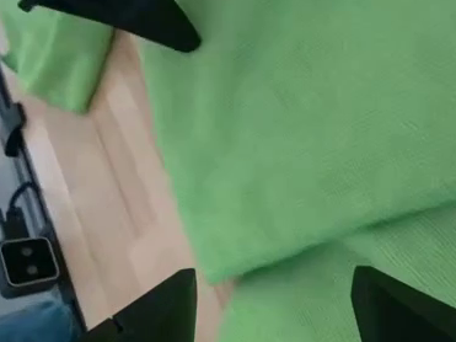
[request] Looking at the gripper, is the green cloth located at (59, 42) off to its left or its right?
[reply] left
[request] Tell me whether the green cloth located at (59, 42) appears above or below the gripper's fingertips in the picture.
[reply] Above.
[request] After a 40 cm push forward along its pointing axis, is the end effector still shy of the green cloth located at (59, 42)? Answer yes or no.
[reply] No.
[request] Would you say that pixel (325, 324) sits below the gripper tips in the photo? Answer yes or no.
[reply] Yes.
